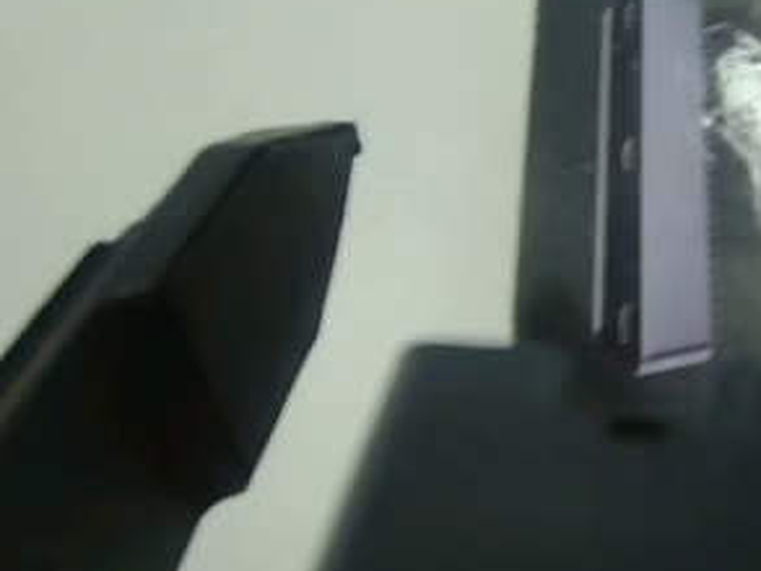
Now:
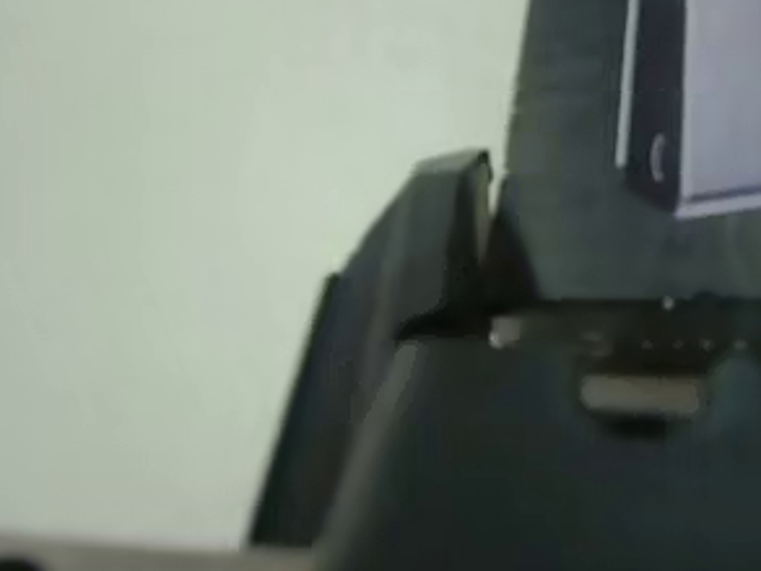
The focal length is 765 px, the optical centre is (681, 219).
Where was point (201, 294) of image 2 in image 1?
[295, 445]
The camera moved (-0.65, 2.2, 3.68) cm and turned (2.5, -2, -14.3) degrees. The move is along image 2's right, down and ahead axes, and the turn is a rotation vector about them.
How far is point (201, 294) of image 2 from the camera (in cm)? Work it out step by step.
Same point in image 1: (295, 445)
Lens distortion: small
With the camera's turn undone = (295, 445) rotated by (-2.5, 2, 14.3) degrees = (276, 378)
Parallax in y = 378 - 294 = 84 px
Pixels from centre = 378 - 219 = 159 px
Depth = (focal length * move down - pixels from centre * move ahead) / parallax = (765 * 2.2 - 159 * 3.68) / 84 = (1683 - 585.12) / 84 = 1097.88 / 84 = 13.1 cm
